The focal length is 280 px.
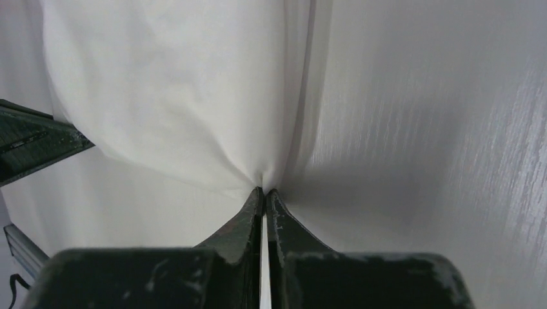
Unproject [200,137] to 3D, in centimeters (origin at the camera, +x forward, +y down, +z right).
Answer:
(16.1, -1.1, -4.2)

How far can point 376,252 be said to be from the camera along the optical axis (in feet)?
0.407

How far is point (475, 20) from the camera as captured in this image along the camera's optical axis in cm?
8.6

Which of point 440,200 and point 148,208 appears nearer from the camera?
point 440,200

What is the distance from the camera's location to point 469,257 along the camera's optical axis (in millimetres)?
103

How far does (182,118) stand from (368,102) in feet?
0.351

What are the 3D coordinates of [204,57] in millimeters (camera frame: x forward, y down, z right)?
(146, -52, -36)

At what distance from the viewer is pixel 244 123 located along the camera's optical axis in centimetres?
14.0

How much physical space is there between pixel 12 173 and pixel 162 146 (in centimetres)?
13.7

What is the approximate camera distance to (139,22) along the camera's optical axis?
0.168m

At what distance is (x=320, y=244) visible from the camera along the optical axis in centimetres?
7.7

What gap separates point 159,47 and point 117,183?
143mm

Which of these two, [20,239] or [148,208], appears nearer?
[148,208]

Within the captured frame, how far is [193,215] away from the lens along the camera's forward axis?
0.634 feet

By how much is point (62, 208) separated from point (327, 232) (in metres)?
0.375

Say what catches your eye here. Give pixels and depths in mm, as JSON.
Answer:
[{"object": "cloth", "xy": [174, 90], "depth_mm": 164}]

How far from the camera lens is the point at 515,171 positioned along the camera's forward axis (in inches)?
3.53
